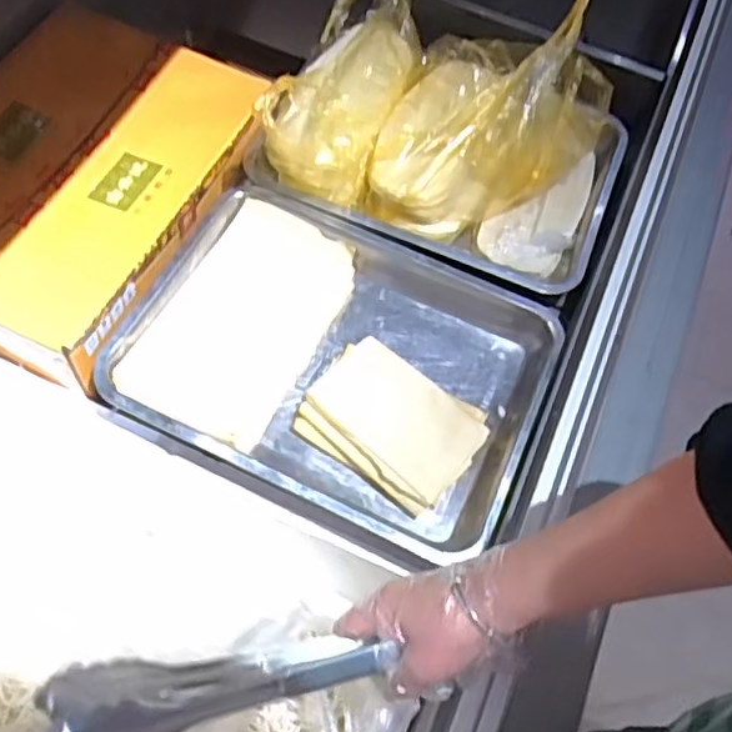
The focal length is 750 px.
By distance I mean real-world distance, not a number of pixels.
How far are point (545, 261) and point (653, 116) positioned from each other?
27.3 centimetres

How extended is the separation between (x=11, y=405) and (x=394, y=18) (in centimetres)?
62.1

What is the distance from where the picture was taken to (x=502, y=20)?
0.977 meters

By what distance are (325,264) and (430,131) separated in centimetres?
18.2

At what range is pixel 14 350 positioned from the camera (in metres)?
0.725

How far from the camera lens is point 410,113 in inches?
33.19

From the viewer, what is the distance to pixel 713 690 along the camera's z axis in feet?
3.831

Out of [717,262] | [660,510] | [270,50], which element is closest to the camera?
[660,510]

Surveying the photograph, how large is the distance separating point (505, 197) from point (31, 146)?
20.20 inches

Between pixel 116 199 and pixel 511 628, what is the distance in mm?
551

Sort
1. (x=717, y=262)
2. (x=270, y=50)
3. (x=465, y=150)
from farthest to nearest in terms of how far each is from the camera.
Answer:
(x=717, y=262) → (x=270, y=50) → (x=465, y=150)

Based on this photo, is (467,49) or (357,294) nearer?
(357,294)

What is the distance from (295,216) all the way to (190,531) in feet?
1.153

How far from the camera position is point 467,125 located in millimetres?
806

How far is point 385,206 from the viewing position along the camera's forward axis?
0.827 m

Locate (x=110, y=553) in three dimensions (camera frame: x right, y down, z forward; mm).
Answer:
(-260, 192, 749)

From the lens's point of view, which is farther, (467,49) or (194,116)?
(467,49)

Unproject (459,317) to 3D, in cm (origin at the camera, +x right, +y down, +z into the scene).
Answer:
(9.8, -5.1, 79.8)

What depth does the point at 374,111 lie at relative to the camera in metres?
0.844

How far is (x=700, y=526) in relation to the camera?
1.384 ft

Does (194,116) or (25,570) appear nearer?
(25,570)

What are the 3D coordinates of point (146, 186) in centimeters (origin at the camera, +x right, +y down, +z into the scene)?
(-22.8, -18.6, 76.9)

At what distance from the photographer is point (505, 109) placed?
79.7cm
